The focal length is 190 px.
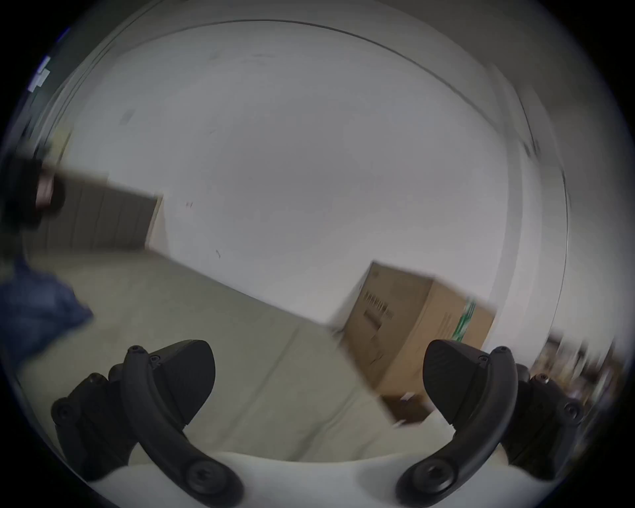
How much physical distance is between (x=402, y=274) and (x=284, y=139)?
41.51 inches

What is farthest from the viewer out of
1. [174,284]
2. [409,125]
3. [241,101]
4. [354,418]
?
[409,125]

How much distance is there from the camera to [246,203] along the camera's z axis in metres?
1.063

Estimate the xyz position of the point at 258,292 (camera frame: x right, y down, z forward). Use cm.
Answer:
(-35.9, 23.5, 109.5)

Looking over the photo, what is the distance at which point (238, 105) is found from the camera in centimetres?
100.3

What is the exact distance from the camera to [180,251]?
1027mm

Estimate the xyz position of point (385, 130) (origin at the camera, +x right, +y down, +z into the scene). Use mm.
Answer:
(491, -890, 1101)

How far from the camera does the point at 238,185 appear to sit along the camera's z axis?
1.050m

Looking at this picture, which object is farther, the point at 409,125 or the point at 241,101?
the point at 409,125

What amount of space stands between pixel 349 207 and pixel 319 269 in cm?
42.0

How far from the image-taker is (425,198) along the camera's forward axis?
1.150 metres

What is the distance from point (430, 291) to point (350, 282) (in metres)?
0.618

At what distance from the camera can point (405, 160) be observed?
1124 mm

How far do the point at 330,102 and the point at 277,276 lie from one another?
1.269 m

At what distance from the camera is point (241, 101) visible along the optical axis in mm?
1002

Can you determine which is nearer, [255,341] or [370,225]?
[255,341]

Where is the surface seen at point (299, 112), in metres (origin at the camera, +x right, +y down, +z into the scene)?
(-0.120, -0.975, 1.049)

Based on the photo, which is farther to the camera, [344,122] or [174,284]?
[344,122]

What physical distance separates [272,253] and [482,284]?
1.784 metres

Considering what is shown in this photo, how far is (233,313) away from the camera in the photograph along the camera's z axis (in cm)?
76.8

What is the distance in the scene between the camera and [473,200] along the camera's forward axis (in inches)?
46.21

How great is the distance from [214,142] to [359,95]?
1109 millimetres

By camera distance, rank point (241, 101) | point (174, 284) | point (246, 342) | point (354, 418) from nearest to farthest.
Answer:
point (354, 418) → point (246, 342) → point (174, 284) → point (241, 101)
